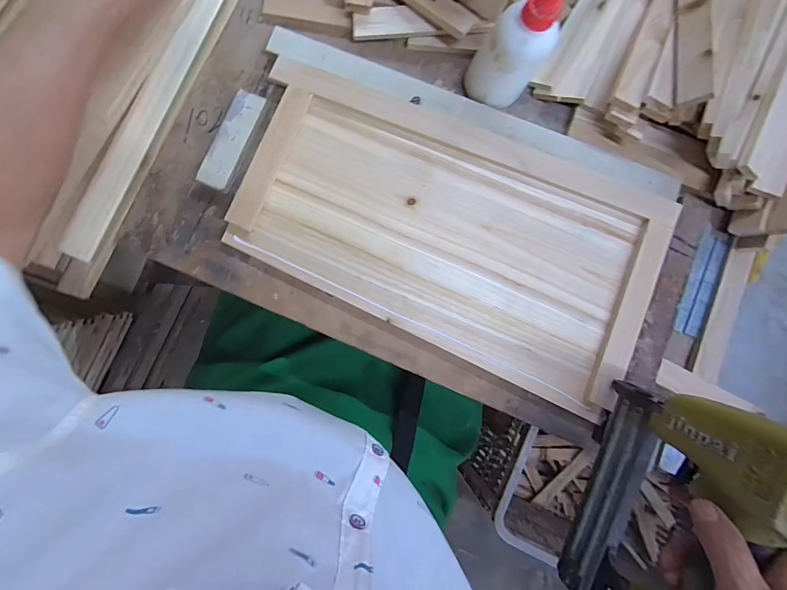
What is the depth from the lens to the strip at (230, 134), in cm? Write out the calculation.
Opposite edges: (252, 93), (208, 186)
True span parallel to the image plane ~ 10.7 cm
Apparent span = sqrt((252 - 208)**2 + (186 - 93)**2) = 103 px
Focal length ~ 380 px
Depth = focal length * true span / apparent span = 380 * 10.7 / 103 = 39.5 cm
